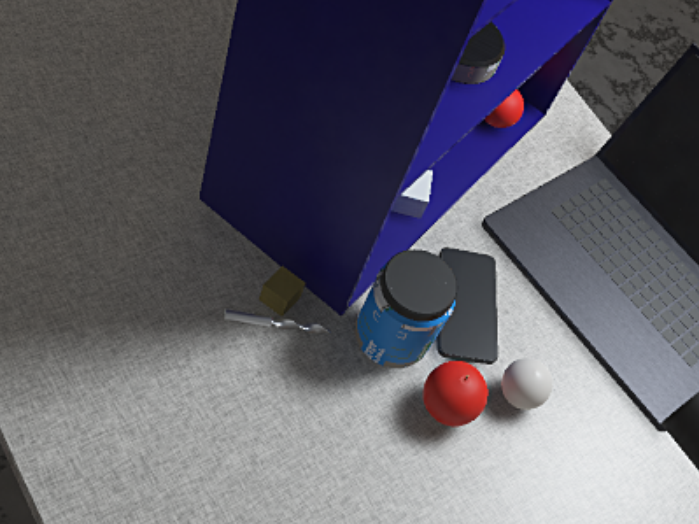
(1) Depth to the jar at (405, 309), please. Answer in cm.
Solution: 99.9 cm
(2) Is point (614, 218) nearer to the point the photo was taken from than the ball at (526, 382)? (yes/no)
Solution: no
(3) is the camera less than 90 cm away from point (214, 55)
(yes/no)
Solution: no
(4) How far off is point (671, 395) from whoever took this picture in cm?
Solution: 114.2 cm
